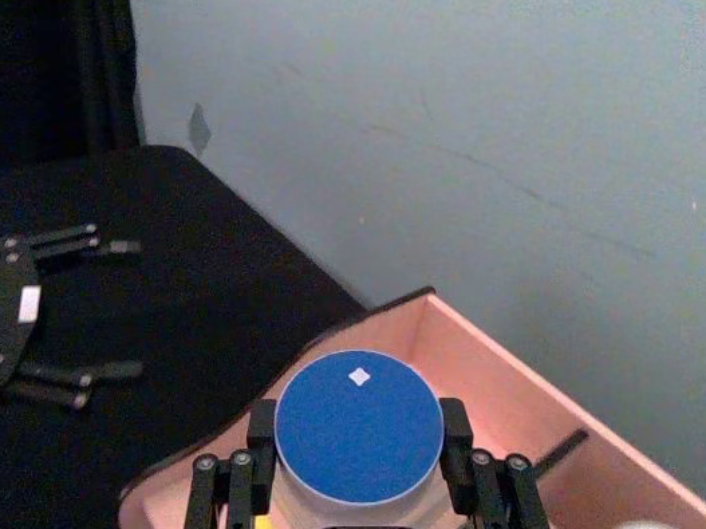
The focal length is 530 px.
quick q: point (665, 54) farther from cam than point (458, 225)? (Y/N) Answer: N.
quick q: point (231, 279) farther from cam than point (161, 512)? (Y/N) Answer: Y.
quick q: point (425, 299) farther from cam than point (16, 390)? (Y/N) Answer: Y.
